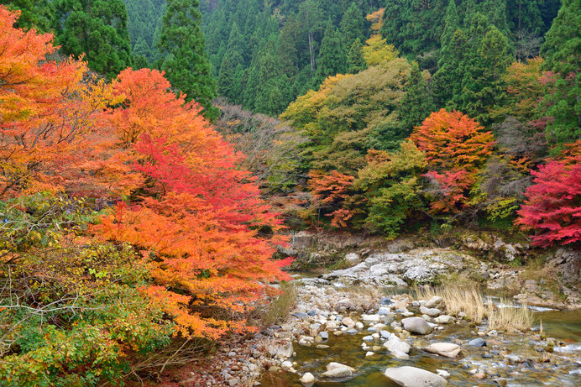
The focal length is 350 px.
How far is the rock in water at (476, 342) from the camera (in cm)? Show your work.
Endpoints: (468, 342), (486, 342)
True size ≈ 39.3 cm
Size in the image = 486 − 468 = 18 px
Distance from the camera = focal length × true size ÷ size in the image = 350 × 39.3 ÷ 18 = 764.2 cm
